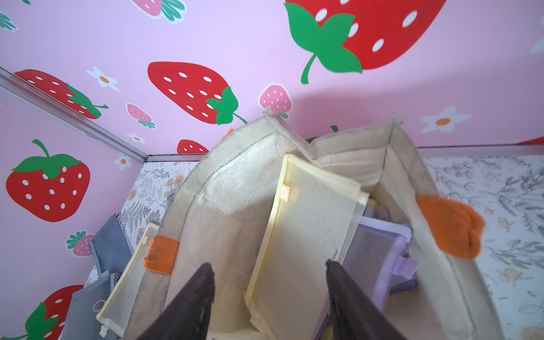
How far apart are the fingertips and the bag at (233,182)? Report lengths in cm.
21.0 cm.
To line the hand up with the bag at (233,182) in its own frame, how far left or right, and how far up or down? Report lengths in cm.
Left 5.8 cm, down 6.4 cm.
